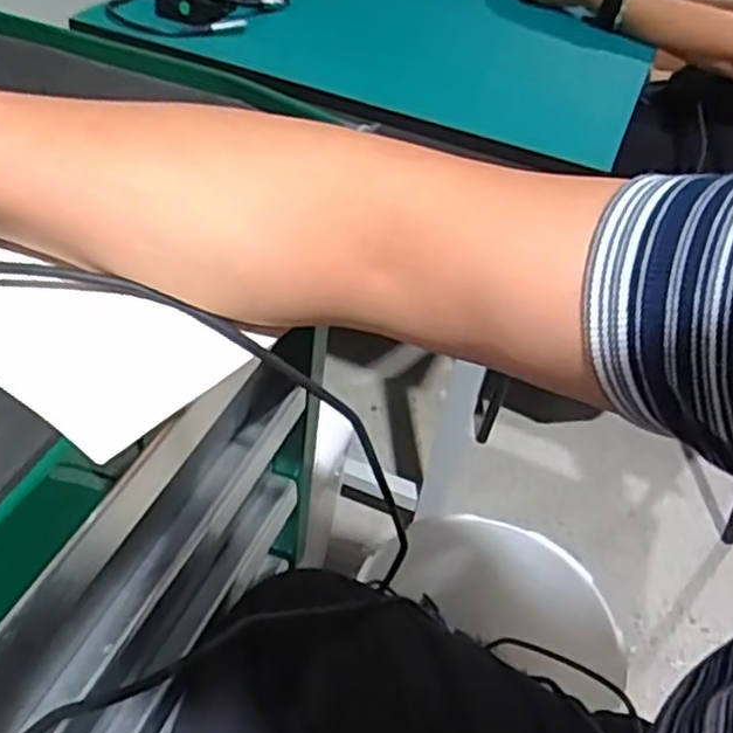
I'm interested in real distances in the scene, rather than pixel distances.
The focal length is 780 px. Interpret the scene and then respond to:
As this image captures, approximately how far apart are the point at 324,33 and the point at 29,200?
0.82 m

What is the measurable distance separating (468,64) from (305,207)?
2.730ft

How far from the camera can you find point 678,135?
1.06 metres

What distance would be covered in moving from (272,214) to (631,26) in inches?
32.82

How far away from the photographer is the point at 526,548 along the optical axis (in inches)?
37.45

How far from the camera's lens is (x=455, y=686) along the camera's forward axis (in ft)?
1.58

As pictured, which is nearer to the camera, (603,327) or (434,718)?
(603,327)

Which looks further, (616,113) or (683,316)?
(616,113)

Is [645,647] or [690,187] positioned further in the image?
[645,647]

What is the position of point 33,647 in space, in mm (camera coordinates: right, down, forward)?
(-154, 130, 347)

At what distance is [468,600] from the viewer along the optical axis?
3.334 ft

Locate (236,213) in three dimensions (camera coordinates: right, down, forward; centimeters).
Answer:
(-4.9, -5.6, 29.0)

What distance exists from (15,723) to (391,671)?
0.741 feet

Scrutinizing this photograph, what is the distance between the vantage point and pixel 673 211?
261mm

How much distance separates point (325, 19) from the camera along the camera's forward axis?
104.7 cm

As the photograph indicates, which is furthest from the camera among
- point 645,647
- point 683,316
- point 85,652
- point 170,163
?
point 645,647

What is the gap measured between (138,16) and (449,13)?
1.374ft

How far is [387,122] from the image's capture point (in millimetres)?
776

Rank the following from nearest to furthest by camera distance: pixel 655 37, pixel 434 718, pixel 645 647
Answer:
pixel 434 718, pixel 655 37, pixel 645 647

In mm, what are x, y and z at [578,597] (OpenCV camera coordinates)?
(264, 293, 978)

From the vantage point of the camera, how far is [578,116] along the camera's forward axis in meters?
1.03

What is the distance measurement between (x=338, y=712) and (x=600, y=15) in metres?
0.86

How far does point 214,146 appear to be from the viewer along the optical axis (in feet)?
0.96
